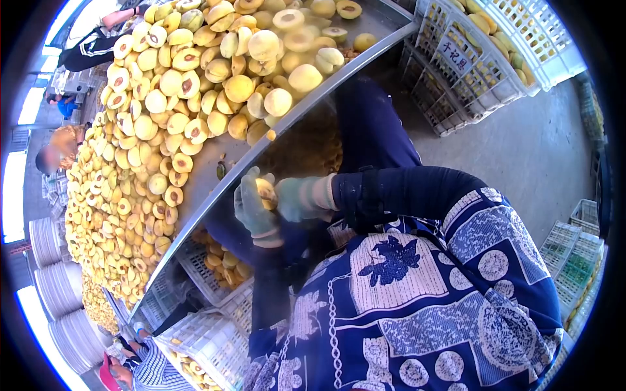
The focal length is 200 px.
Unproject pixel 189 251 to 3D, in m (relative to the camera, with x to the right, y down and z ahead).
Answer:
(-0.554, 0.273, 0.804)

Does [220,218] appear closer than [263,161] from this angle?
Yes

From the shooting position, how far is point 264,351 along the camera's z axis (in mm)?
224

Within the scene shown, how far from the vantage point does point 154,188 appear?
46.3cm

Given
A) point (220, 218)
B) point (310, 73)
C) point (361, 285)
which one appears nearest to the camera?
point (361, 285)

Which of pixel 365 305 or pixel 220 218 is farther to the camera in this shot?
pixel 220 218

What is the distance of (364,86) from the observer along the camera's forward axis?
0.37m

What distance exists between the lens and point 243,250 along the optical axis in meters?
0.45

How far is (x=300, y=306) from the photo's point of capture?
246mm

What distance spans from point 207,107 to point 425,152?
784mm

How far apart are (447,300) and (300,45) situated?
47.4cm

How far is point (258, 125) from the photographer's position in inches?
16.24

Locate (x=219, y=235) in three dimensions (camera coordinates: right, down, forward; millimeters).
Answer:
(-221, 105, 468)

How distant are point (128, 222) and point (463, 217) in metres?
0.86

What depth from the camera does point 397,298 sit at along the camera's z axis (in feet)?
0.54

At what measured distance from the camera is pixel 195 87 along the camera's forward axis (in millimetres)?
362

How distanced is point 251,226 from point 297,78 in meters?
0.29

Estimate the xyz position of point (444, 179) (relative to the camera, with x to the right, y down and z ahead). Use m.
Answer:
(0.163, -0.017, 0.195)

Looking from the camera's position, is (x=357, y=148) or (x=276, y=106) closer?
(x=276, y=106)

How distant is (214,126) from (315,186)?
29.7 centimetres

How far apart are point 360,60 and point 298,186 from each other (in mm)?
276

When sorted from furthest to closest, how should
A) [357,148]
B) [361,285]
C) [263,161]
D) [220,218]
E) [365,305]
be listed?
[263,161]
[220,218]
[357,148]
[361,285]
[365,305]

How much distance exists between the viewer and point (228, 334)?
2.010 ft
